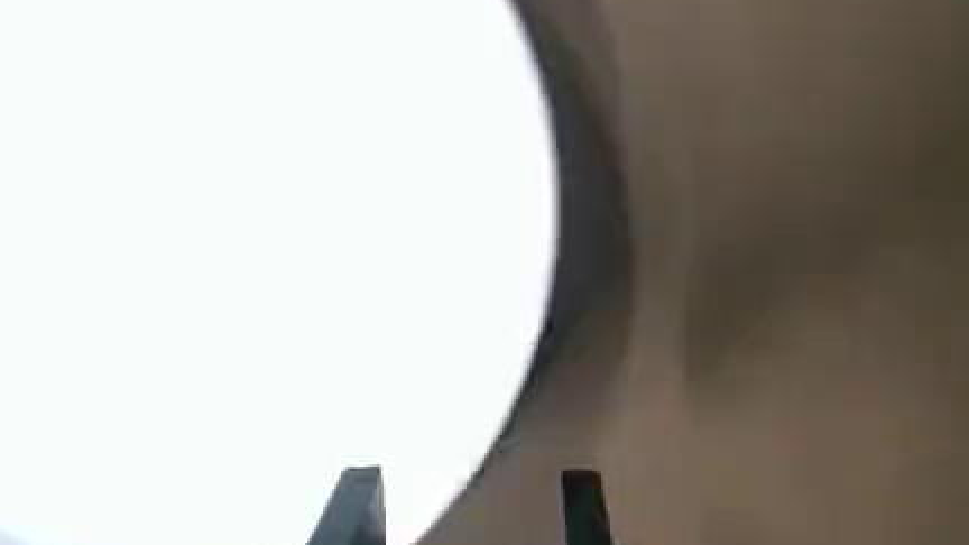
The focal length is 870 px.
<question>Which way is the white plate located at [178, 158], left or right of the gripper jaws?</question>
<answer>left</answer>
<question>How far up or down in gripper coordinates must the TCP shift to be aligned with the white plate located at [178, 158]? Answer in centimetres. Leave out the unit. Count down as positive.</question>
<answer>-6.1</answer>
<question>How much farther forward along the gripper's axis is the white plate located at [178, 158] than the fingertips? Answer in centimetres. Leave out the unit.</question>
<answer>3.5</answer>
